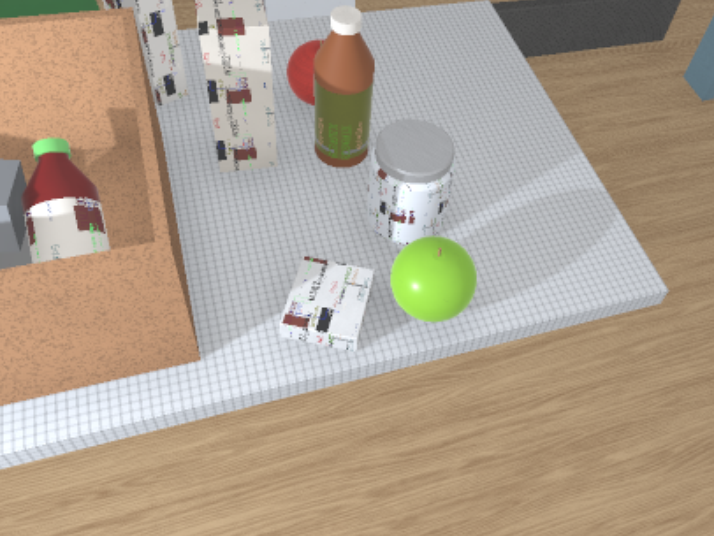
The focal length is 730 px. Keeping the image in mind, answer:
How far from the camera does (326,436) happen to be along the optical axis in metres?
1.633

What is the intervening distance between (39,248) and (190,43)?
0.407 meters

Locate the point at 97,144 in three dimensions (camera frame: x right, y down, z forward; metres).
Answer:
(-0.283, -0.136, 0.834)

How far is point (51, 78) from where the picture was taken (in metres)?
0.751

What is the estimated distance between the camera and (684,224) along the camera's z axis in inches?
79.94

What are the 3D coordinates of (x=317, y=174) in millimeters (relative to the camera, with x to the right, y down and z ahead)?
(-44, -106, 833)

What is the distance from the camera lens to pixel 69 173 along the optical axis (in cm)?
68.1

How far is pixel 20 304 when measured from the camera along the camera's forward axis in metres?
0.561

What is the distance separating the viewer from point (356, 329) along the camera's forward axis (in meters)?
0.689

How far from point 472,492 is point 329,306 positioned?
3.315 feet

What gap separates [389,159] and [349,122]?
10.5cm

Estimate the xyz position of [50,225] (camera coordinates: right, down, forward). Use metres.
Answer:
(-0.262, -0.037, 0.658)

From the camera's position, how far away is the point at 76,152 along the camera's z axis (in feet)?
2.731

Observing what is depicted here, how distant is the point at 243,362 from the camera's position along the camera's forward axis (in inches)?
27.32

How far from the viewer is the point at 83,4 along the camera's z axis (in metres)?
2.110
